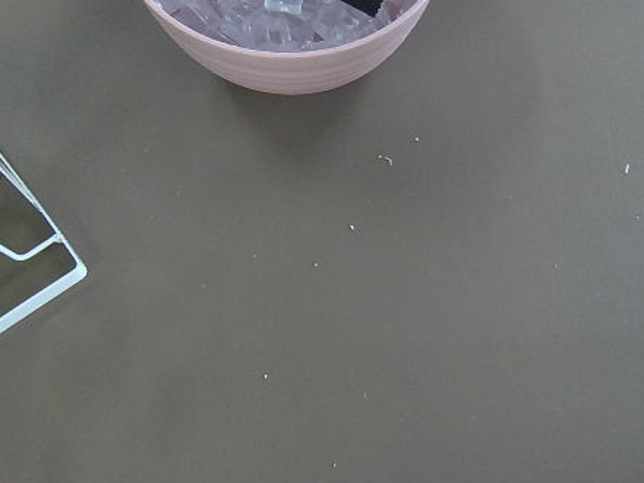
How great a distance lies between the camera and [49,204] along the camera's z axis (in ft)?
1.480

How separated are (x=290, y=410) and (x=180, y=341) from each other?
79mm

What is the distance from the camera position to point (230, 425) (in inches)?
15.66

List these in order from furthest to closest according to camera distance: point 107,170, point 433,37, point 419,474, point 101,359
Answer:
point 433,37 → point 107,170 → point 101,359 → point 419,474

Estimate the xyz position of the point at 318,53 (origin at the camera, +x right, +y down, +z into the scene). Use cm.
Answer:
(-0.2, -10.3, 38.2)

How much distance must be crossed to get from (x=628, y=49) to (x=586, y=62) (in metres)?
0.036

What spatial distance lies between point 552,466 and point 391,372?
0.109 metres

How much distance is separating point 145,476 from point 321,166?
22.1 centimetres

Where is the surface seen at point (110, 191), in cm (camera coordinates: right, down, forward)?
(-13.6, -3.2, 45.4)

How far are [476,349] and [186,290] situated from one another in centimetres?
18.3

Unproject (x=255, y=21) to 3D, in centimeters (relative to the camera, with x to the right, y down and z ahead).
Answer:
(-4.1, -13.9, 44.1)

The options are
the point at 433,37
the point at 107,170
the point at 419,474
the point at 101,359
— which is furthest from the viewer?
the point at 433,37

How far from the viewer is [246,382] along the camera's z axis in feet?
1.335

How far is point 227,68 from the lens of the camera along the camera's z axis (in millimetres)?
408

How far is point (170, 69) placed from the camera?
489 mm

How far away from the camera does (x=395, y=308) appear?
1.390 feet

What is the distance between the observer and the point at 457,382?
40.6 centimetres

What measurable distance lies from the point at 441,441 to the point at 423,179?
17.2cm

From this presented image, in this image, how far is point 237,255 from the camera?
0.437m

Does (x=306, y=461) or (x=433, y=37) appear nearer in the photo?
(x=306, y=461)

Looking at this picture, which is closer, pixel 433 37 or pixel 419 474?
pixel 419 474

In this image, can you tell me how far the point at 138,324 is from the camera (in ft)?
1.381

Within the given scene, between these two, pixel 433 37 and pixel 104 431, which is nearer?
pixel 104 431
